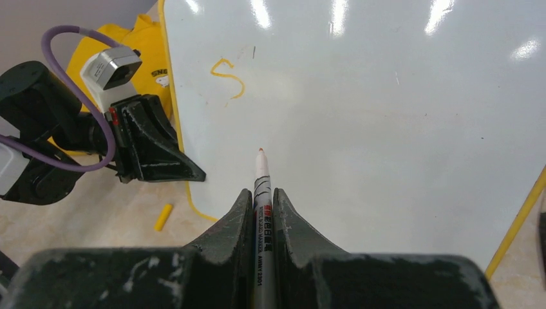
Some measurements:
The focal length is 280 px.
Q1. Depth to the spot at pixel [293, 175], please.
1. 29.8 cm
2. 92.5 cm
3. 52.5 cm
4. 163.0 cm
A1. 1

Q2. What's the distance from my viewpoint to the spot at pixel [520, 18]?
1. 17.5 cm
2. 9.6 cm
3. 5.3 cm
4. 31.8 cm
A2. 1

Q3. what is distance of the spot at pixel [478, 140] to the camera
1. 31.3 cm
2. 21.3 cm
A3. 2

